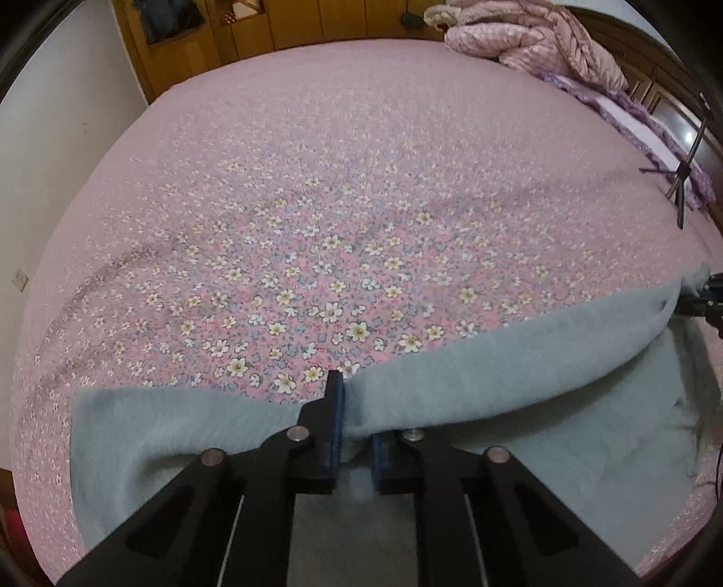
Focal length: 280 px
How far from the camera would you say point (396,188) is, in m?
Somewhere near 0.194 metres.
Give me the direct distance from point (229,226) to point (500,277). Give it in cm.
It comes to 19.0 centimetres.
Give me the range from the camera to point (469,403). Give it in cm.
Estimated at 9.8 centimetres.
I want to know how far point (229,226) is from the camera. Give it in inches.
Roughly 7.3 inches.
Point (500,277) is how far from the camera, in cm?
Roughly 15.4 centimetres.
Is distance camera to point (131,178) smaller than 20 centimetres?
No
